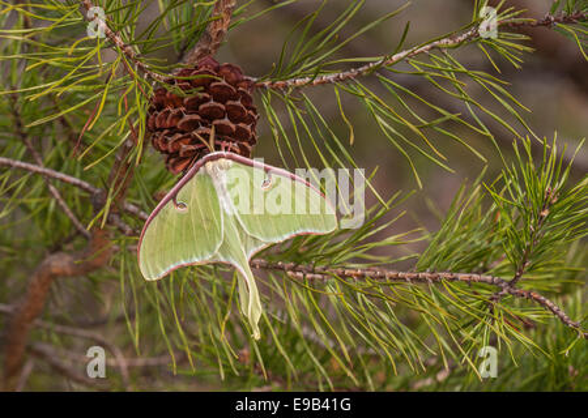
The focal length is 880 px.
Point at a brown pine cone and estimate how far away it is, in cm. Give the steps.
Position in the image: (203, 114)
Opposite edges: (153, 145), (251, 84)
Span in pixels = sqrt((251 - 153)^2 + (145 - 84)^2) = 115 px
Actual span ≈ 5.2 cm
Distance = focal length * actual span / span in pixels = 880 * 5.2 / 115 = 39.8 cm
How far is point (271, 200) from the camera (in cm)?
38.0
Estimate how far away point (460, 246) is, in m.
0.478
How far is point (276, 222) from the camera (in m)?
0.386
